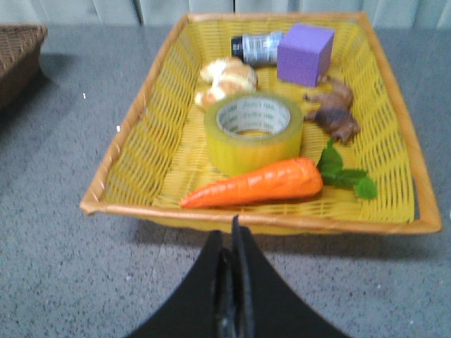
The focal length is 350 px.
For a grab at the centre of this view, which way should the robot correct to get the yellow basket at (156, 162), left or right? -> left
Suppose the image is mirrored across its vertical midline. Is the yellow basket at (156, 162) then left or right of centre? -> right
